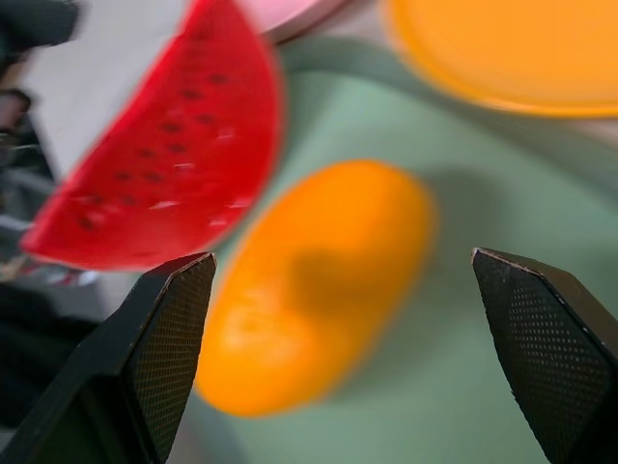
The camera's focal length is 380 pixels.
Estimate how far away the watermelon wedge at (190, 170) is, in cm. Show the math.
Physical size ≈ 7.4 cm
Endpoints: (119, 118), (245, 211)
Apparent size = √((245 − 119)² + (211 − 118)²) = 157 px
Depth = focal length × physical size / apparent size = 380 × 7.4 / 157 = 17.9 cm
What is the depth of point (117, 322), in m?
0.064
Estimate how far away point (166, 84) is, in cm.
16.2
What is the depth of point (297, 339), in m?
0.119
